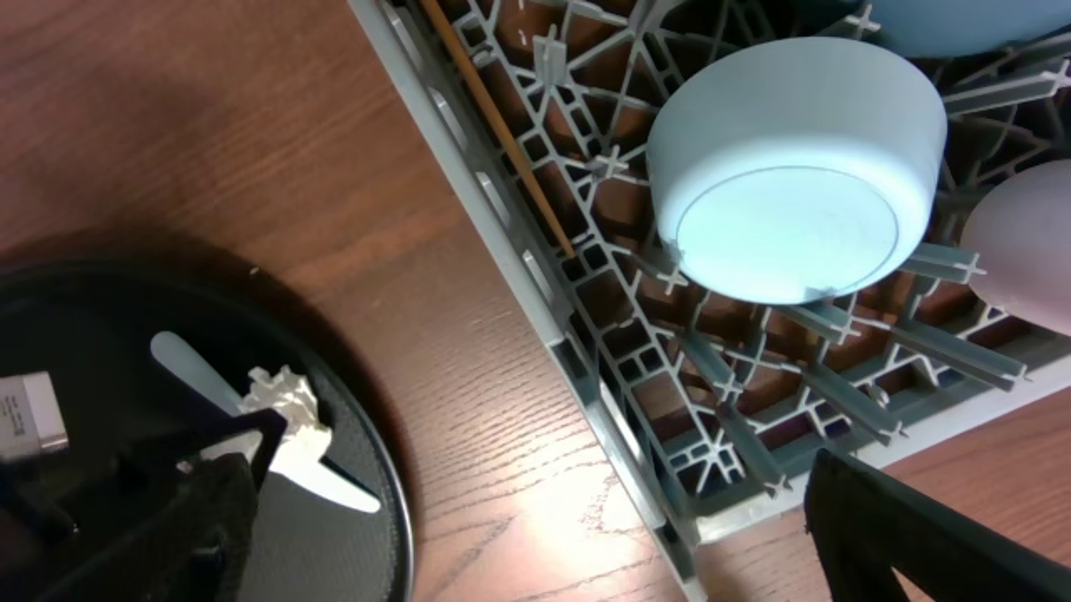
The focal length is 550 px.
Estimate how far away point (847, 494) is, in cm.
8.4
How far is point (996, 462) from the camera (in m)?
0.328
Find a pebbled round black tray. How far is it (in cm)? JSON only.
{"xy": [87, 310], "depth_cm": 33.5}
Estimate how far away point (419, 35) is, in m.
0.247
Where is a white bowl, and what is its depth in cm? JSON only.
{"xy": [797, 136], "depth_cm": 18.3}
